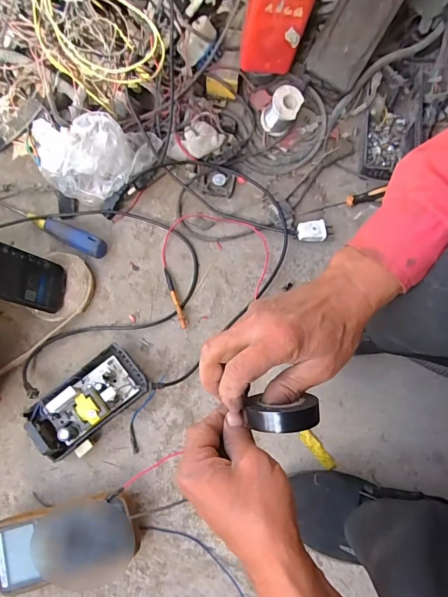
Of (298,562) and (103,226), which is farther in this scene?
(103,226)

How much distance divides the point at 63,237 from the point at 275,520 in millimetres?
534

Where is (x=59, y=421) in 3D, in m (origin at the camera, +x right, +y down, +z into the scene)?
(-0.237, 0.178, 0.520)

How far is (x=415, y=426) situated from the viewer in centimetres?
56.1

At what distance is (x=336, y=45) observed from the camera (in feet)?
2.283

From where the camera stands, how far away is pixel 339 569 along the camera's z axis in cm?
48.6

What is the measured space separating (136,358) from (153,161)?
33.2 cm

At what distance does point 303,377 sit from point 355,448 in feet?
0.988

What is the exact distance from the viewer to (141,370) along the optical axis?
1.861ft

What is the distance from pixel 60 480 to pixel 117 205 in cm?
44.0

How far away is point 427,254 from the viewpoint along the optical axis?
1.046 ft

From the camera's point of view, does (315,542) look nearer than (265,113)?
Yes

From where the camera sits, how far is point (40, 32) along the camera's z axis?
0.599 m

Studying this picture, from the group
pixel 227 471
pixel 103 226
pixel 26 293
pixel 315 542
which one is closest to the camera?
pixel 227 471

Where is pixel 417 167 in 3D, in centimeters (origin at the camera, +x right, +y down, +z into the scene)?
(16.3, -10.9, 35.7)

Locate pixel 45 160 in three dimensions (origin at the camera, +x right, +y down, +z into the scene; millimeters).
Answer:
(-271, -205, 588)

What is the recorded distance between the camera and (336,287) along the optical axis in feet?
1.094

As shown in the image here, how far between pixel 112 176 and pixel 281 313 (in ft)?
1.531

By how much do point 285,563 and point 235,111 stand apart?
711 millimetres

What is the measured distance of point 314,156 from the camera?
71.4cm

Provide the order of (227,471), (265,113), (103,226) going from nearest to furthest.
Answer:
(227,471)
(103,226)
(265,113)

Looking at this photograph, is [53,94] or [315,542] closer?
[315,542]

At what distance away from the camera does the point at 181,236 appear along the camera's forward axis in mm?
652
